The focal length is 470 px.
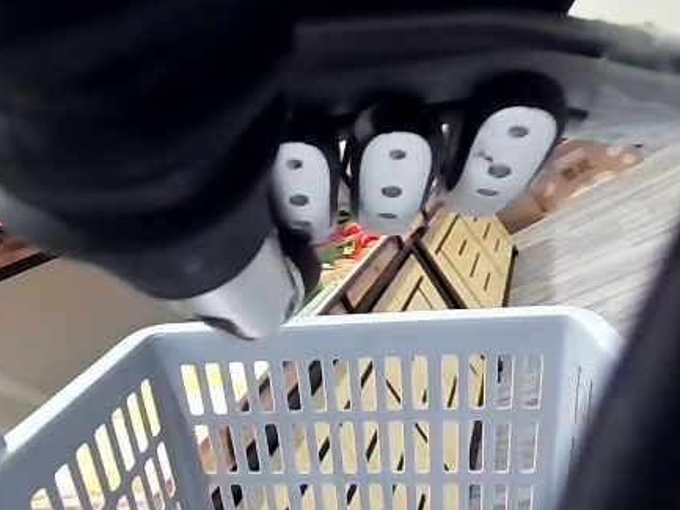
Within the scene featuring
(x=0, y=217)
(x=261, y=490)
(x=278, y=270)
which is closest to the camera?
(x=0, y=217)

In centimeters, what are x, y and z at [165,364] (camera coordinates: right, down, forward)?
(-11.4, 7.2, 30.5)

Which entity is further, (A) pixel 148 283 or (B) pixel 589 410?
(B) pixel 589 410

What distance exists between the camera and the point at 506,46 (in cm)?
7.5

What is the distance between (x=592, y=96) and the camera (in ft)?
0.272

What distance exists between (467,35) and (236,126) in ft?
0.126

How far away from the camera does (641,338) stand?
0.077 m

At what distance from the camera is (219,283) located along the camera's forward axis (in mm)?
83

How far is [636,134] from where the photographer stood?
9.0 centimetres

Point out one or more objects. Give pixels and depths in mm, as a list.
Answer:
- basket wall (365, 476): 320 mm

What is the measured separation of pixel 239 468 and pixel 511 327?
0.646 feet

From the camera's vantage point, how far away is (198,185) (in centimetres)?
6.7

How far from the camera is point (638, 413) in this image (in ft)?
0.247

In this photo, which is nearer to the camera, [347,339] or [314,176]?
[314,176]

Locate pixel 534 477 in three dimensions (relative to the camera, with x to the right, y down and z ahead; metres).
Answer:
(0.110, 0.126, 0.282)

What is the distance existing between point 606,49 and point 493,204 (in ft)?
0.114

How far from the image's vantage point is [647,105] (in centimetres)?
8.4
